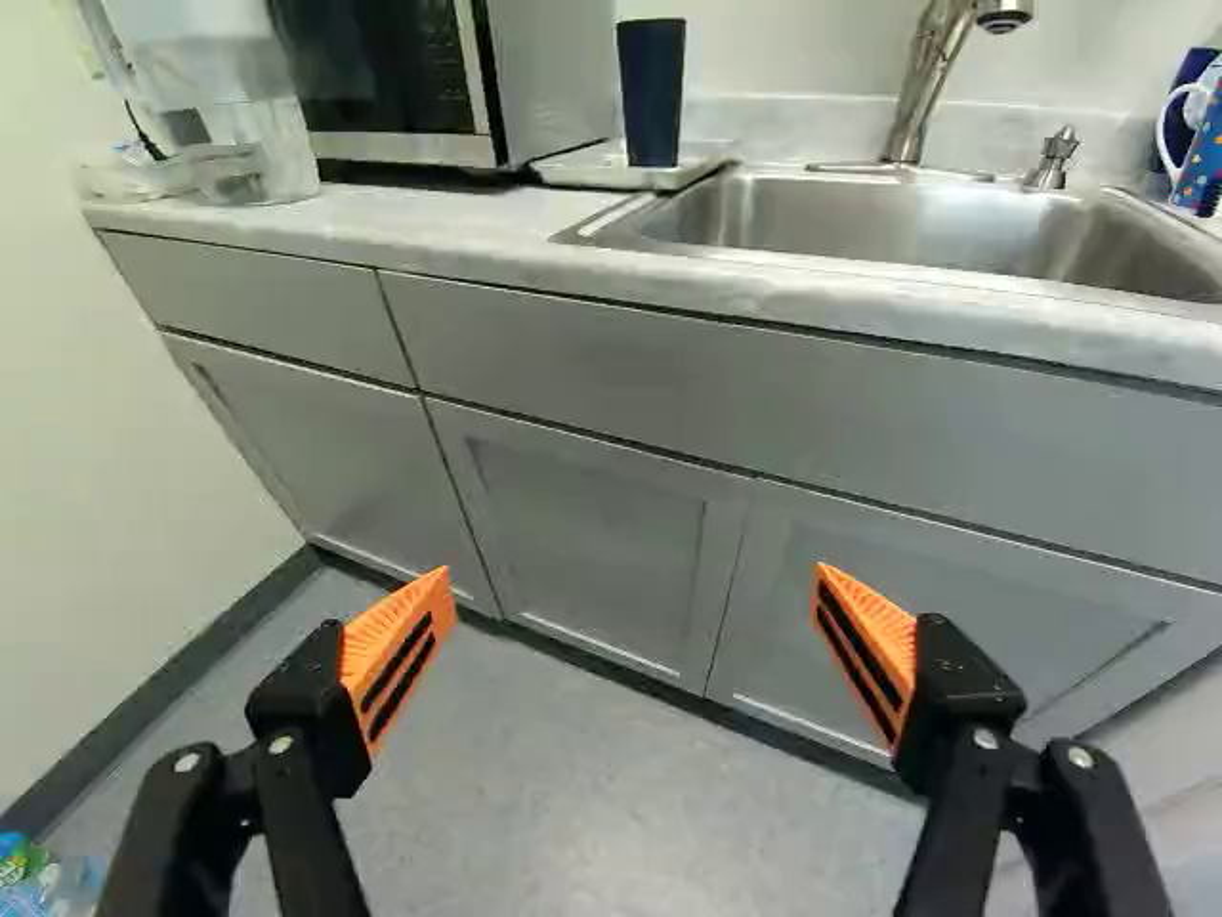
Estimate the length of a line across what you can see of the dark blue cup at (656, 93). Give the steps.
Physical size ~ 7.8 cm
Edge pixels: (623, 93), (682, 93)
Apparent size = 682 - 623 = 59 px
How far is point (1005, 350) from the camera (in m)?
0.33
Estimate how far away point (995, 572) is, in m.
0.45
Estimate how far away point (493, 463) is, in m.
0.65
